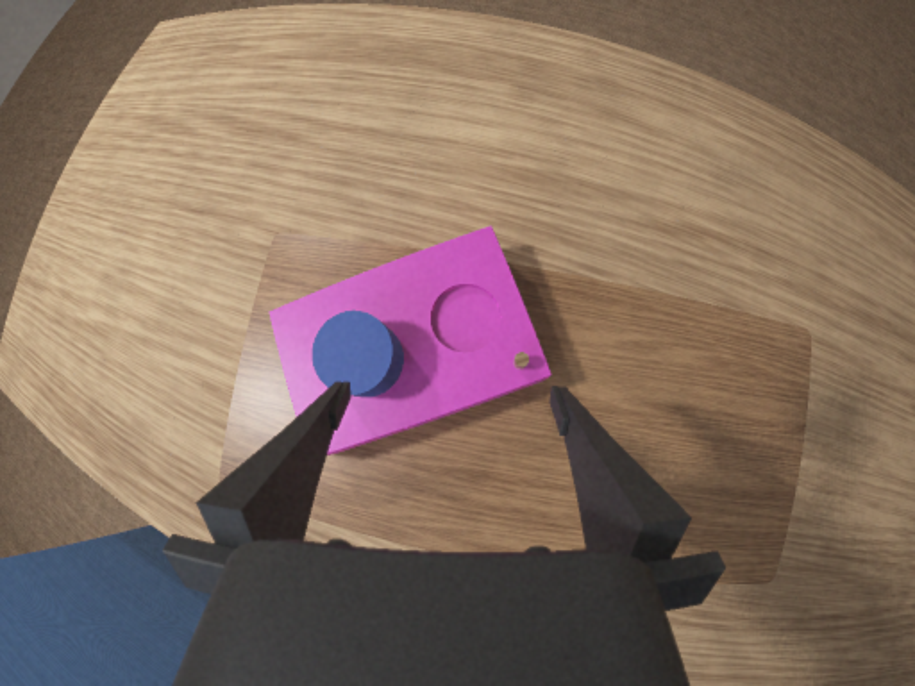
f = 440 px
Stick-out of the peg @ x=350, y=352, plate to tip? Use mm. 30 mm.
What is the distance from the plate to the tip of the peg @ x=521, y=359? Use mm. 13 mm.
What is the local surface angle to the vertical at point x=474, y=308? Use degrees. 90°.
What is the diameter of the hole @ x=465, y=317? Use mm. 41 mm.
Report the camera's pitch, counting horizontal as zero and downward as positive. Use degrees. 79°.
